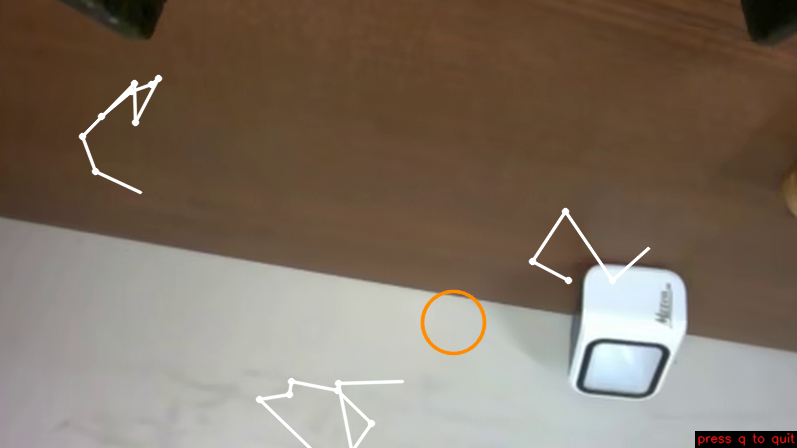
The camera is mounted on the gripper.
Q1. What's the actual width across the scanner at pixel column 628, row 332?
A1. about 3.7 in

